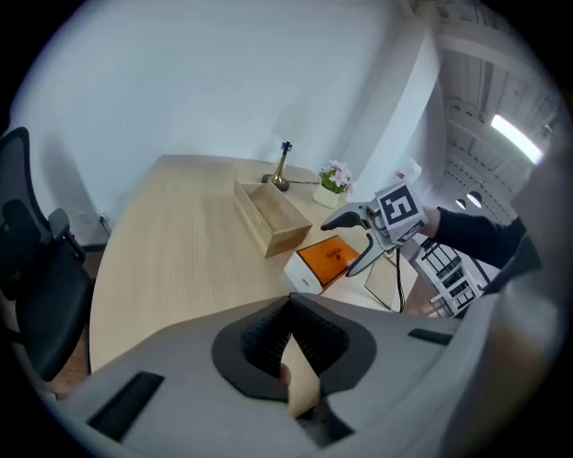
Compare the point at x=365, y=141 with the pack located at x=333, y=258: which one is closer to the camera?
pack located at x=333, y=258
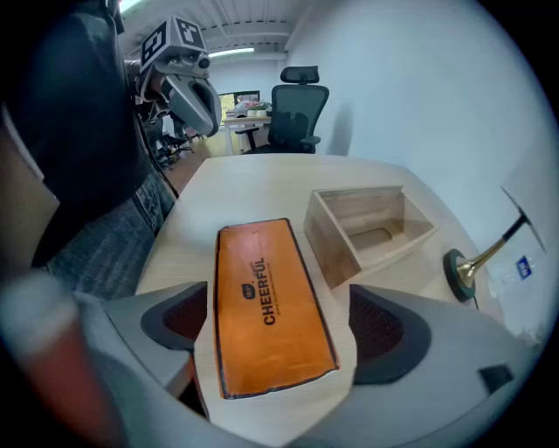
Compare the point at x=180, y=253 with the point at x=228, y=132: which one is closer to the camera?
point at x=180, y=253
